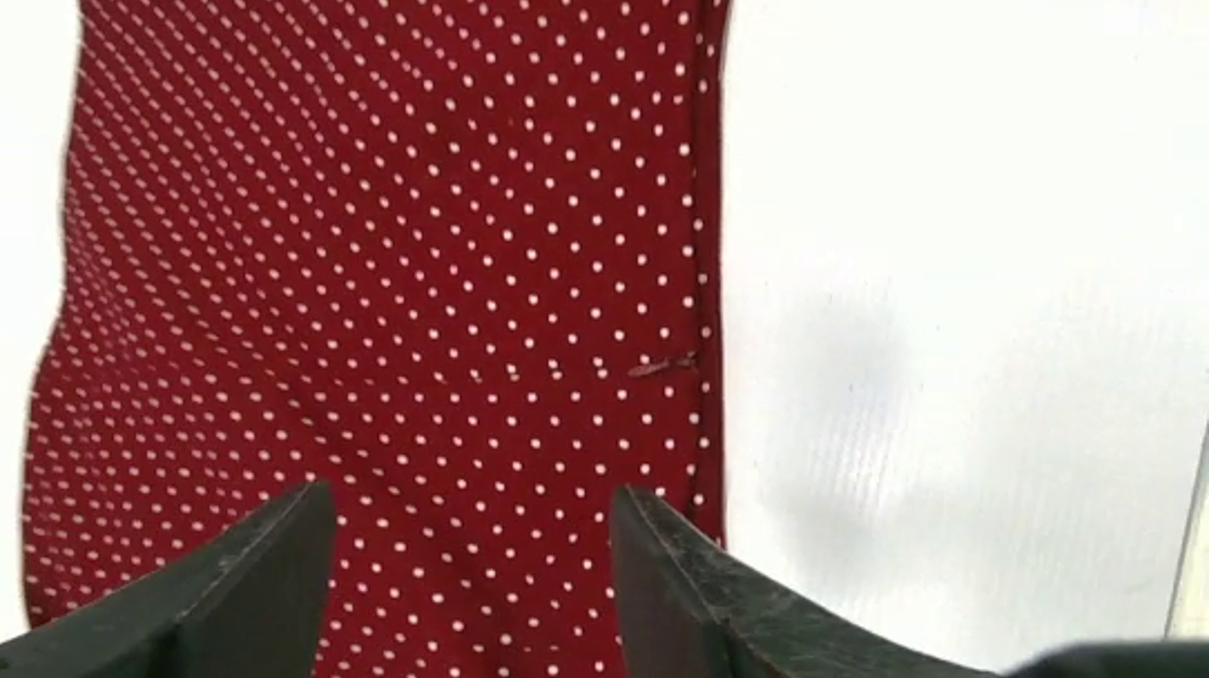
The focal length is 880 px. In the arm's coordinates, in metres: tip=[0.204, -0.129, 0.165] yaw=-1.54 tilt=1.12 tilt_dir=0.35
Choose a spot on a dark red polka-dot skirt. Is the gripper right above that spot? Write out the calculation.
Dark red polka-dot skirt: at (393, 168)
Going straight down, the gripper lands at: (747, 509)
Error right in the picture ≈ -0.142 m
Error up in the picture ≈ 0.145 m
Picture right, in the arm's axes = (cos(yaw), sin(yaw)) = (cos(-1.54), sin(-1.54)) = (0.031, -1.000)
Picture up, in the arm's axes = (-sin(yaw), cos(yaw)) = (1.000, 0.031)
Move = error right * picture right + error up * picture up = -0.142 * (0.031, -1.000) + 0.145 * (1.000, 0.031) = (0.141, 0.146) m
Goal = tip + move = (0.204, -0.129) + (0.141, 0.146) = (0.345, 0.017) m
Distance to move = sqrt(0.141^2 + 0.146^2) = 0.203 m
Lined up (within 0.02 m)? 0.203 >= 0.02, so no
